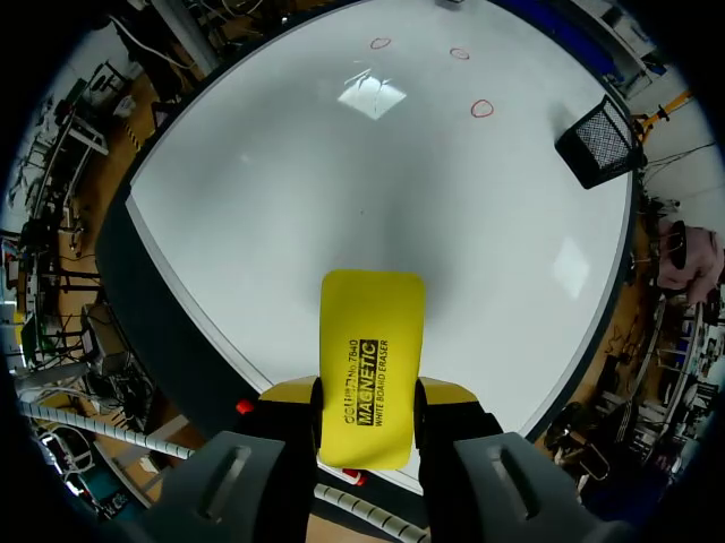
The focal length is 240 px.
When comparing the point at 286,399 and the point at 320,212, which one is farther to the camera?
the point at 320,212

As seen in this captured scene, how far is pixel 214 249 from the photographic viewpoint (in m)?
0.185

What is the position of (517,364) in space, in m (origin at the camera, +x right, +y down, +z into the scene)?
(0.139, 0.082, 0.181)

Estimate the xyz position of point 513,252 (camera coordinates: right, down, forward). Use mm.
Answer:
(130, -22, 185)

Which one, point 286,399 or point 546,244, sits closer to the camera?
point 286,399

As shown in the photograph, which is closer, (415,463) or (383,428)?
(383,428)

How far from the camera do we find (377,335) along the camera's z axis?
0.098 m

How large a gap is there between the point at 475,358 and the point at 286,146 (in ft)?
0.834

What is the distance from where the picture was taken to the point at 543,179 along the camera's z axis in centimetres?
18.9

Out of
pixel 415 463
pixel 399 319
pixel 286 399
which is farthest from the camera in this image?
pixel 415 463

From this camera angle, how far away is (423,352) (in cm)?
18.1

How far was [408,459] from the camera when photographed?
90 mm

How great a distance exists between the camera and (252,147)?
0.190 meters

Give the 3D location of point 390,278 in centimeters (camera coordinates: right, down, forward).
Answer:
(0.9, 0.1, 10.4)

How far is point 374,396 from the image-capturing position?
9.3 cm

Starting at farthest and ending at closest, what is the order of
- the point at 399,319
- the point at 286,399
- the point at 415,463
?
the point at 415,463
the point at 399,319
the point at 286,399

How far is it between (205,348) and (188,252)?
9.5 centimetres

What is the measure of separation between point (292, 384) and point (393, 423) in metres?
0.048

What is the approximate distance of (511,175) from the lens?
0.188 m

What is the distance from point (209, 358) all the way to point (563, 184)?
16.40 inches

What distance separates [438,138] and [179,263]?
11.03 inches

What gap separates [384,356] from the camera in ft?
0.317

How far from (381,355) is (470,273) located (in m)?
0.123
